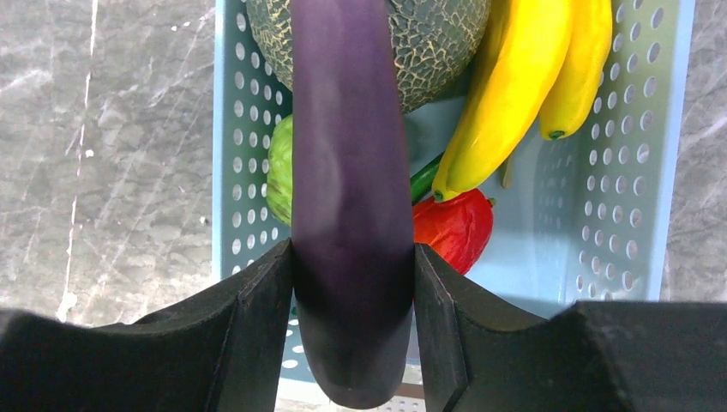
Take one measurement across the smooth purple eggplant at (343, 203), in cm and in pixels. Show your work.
Real span ≈ 4.0 cm
Edges: (293, 205), (410, 202)
Span in pixels = sqrt((410 - 293)^2 + (205 - 202)^2) = 117 px
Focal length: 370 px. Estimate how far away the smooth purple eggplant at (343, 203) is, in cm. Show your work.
Depth = focal length * real span / span in pixels = 370 * 4.0 / 117 = 12.6 cm
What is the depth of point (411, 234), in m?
0.135
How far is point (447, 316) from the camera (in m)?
0.079
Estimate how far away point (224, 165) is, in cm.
18.8
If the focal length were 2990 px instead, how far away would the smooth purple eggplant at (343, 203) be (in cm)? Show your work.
Depth = focal length * real span / span in pixels = 2990 * 4.0 / 117 = 102.2 cm
